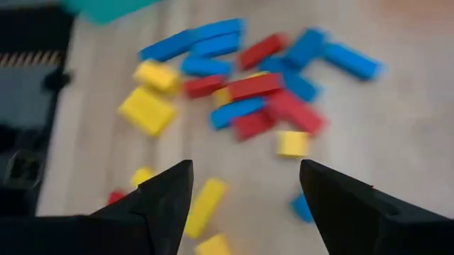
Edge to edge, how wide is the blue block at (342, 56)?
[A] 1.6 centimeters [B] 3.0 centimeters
B
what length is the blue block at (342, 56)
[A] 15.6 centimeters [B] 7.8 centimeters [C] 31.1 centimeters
B
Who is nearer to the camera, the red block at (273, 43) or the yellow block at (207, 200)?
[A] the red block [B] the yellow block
B
